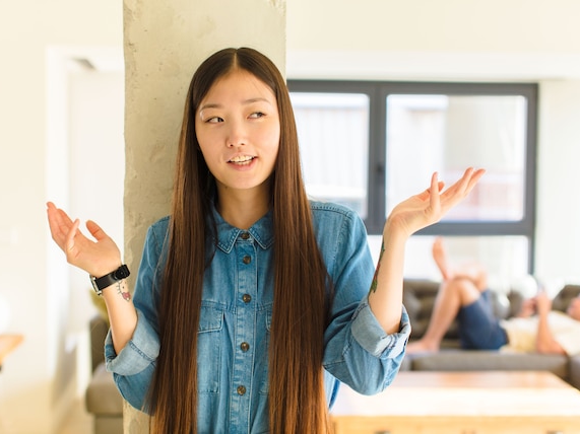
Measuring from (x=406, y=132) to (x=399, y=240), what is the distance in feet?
14.6

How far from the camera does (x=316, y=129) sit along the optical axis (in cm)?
531

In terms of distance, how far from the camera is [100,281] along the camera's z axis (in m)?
1.09

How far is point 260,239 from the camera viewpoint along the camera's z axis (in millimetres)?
1197

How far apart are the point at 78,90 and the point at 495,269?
3.52m

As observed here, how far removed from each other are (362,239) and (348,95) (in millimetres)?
4197

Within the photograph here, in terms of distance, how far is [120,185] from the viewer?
4671 mm

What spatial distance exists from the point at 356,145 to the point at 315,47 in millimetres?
1635

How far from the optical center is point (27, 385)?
12.5ft

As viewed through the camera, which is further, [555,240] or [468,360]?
[555,240]

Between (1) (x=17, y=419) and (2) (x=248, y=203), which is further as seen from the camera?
(1) (x=17, y=419)

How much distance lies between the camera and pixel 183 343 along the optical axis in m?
1.15

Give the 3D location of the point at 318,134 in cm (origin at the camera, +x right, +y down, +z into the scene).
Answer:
(23, -66, 532)

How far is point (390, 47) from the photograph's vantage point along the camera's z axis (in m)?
3.82

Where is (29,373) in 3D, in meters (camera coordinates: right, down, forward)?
(-1.49, 0.90, 3.82)

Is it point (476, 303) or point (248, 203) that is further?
point (476, 303)

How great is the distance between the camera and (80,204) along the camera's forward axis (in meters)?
4.72

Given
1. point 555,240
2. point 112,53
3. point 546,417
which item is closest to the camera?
point 546,417

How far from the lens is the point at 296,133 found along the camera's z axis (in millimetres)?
1176

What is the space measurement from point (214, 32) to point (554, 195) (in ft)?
15.1

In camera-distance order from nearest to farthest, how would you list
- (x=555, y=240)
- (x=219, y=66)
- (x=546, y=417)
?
(x=219, y=66), (x=546, y=417), (x=555, y=240)

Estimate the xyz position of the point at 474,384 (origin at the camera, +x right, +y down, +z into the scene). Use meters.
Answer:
(0.91, 0.83, 3.29)

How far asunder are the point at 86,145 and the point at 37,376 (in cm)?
166
